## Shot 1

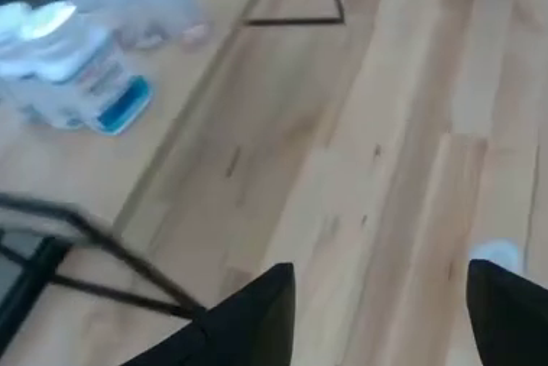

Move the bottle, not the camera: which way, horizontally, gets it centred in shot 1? Right
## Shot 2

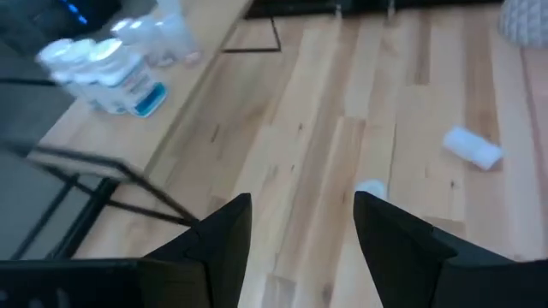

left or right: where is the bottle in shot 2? Left
